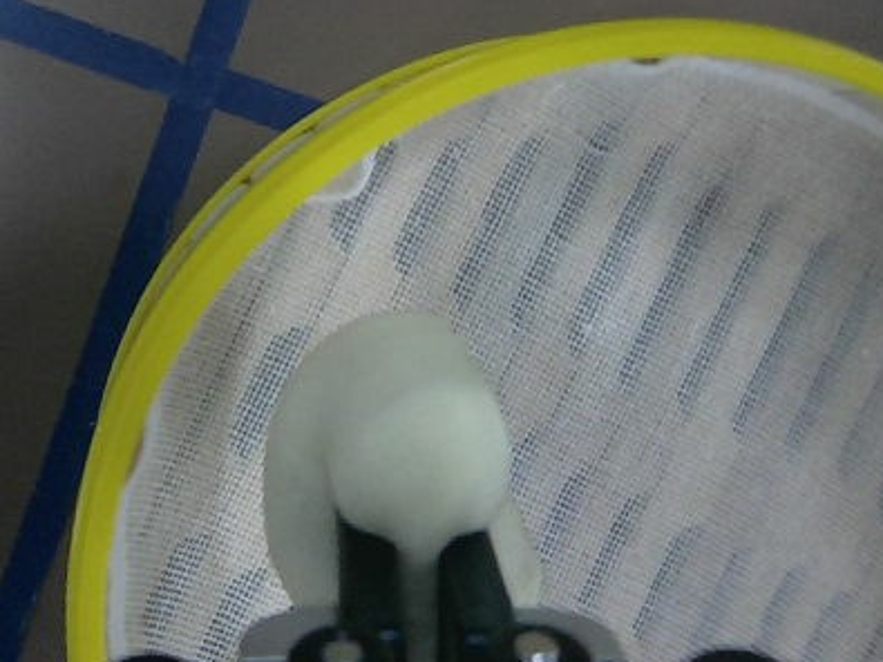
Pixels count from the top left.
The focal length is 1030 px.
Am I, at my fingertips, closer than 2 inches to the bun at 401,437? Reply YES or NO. YES
